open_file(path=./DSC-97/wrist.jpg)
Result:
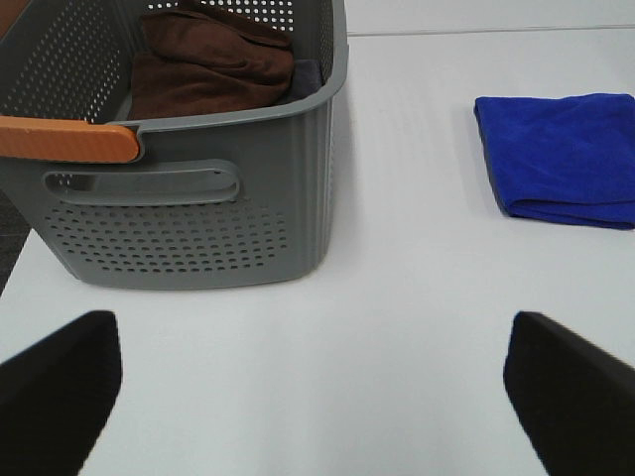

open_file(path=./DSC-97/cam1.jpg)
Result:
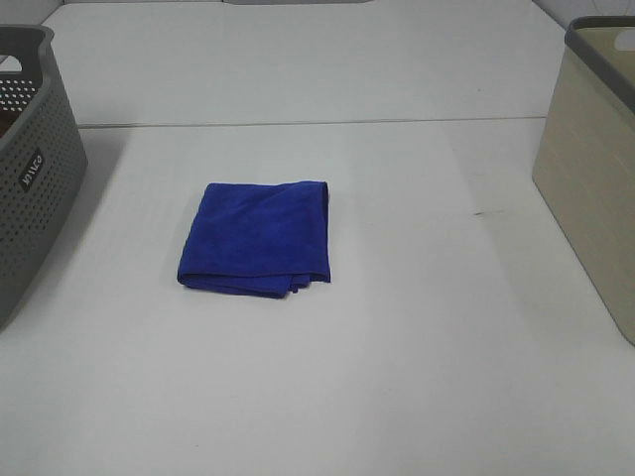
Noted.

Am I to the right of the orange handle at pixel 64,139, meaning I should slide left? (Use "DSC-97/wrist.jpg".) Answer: yes
